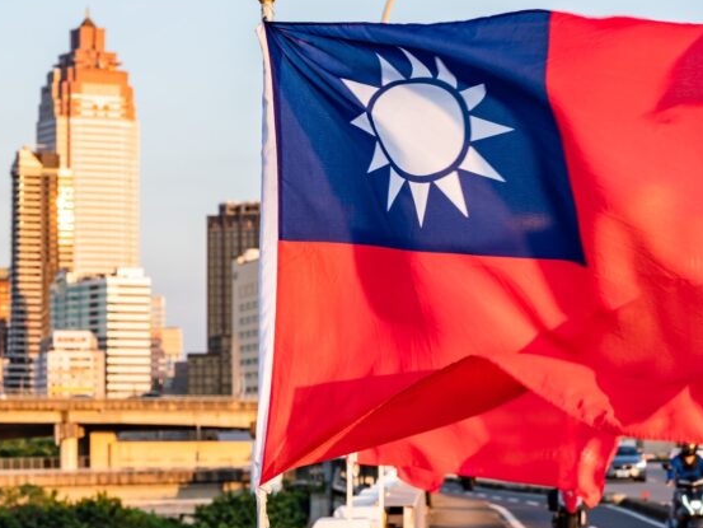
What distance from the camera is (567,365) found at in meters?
7.45

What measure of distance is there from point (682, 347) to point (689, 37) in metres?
1.41

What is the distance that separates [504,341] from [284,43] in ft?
5.49

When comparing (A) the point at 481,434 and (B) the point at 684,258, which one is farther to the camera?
(A) the point at 481,434

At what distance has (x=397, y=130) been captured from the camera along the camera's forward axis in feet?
25.1

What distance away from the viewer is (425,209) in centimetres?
754

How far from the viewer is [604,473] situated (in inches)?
404

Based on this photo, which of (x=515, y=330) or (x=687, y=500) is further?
(x=687, y=500)

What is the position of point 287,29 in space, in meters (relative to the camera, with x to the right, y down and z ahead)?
(-0.29, -1.06, 7.78)

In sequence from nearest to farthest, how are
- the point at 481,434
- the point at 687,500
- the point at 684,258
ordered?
the point at 684,258 < the point at 481,434 < the point at 687,500

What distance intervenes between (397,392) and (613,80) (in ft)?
5.60

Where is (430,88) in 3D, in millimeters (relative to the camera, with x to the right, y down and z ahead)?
(354, -789, 7726)

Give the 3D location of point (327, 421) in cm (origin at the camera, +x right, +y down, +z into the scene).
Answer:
(-10, 67, 726)

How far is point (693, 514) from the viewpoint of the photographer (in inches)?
1059

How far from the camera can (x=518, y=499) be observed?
5985 centimetres

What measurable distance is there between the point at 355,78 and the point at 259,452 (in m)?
1.88

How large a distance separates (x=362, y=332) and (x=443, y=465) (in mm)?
3473

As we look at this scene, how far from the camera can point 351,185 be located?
24.9ft

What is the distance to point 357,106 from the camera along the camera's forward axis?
25.2 feet

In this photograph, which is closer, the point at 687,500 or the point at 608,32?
the point at 608,32

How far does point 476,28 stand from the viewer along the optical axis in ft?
25.7

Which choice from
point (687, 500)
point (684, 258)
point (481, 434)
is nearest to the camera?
point (684, 258)

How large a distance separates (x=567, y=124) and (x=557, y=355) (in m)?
1.02
